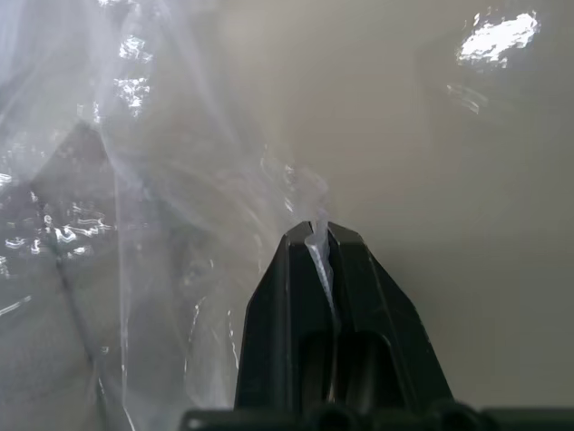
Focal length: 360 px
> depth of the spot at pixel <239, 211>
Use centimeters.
Around 11.4 cm.
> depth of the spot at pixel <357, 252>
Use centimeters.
Around 7.3 cm.
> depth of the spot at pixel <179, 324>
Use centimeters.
Around 11.7 cm.
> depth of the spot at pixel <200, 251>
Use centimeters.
Around 12.1 cm.
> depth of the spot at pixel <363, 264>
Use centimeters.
Around 7.1 cm.
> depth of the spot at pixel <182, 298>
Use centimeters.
Around 12.0 cm.
